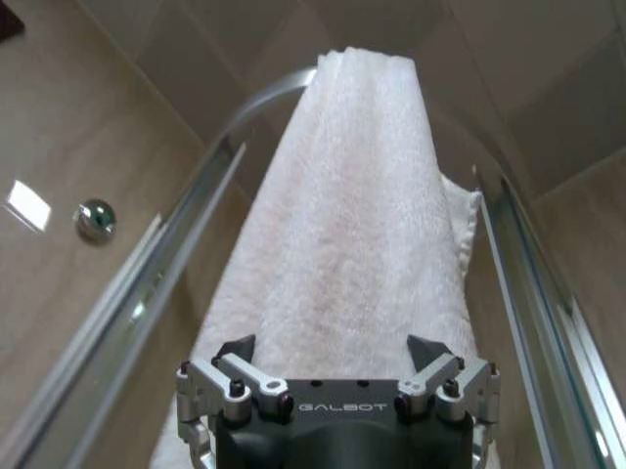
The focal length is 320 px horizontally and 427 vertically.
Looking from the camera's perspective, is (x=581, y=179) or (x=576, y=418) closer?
(x=576, y=418)

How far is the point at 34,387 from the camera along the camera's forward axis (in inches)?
26.12

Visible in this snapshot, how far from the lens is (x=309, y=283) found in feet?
0.713

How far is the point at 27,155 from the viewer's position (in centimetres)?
79.8

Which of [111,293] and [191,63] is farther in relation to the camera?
[191,63]

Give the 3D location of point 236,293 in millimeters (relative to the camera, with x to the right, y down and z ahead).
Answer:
(-70, 36, 280)

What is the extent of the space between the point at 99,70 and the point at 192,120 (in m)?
0.300

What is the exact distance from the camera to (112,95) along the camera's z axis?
3.373 ft

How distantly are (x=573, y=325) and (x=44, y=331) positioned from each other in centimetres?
125.6

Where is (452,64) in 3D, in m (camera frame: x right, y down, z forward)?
(0.402, -0.386, 0.934)

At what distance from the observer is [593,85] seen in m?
0.896

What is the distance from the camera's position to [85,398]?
38.0cm

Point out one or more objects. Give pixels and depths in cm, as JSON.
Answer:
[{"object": "white hanging terry towel", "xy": [343, 244], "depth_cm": 25.2}]

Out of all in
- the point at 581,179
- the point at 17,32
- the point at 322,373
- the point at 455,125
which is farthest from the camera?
the point at 581,179

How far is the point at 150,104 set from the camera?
112.2 cm

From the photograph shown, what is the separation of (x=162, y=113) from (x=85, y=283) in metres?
0.552

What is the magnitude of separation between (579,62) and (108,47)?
1.452 metres

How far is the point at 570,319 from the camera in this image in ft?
2.630
